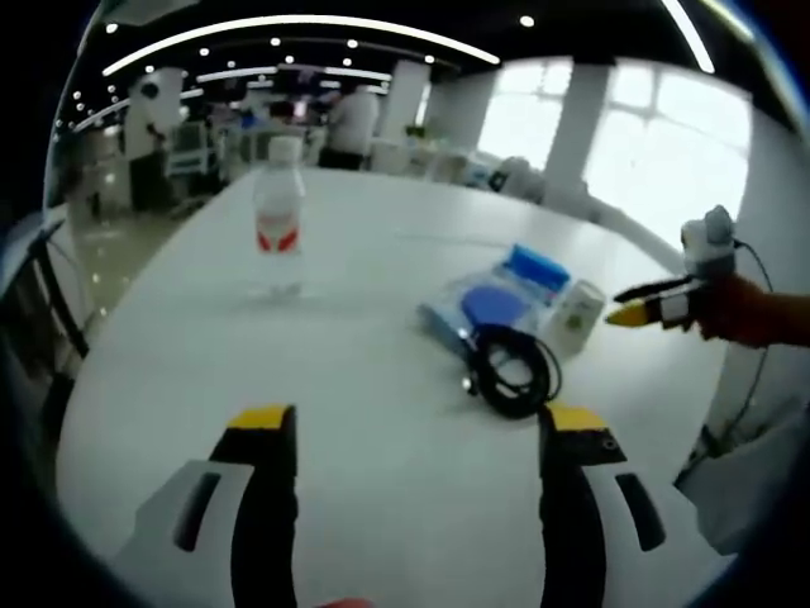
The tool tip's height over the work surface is 8.1 cm.
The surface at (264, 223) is 9.4 cm above the work surface.
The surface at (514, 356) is 0.0 cm above the work surface.
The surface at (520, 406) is 1.6 cm above the work surface.
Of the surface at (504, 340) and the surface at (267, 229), the surface at (504, 340) is lower.
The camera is 19.2 cm above the work surface.
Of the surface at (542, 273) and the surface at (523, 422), the surface at (542, 273) is higher.
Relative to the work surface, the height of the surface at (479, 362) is 2.8 cm.
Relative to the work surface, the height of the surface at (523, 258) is 2.9 cm.
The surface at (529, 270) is 1.7 cm above the work surface.
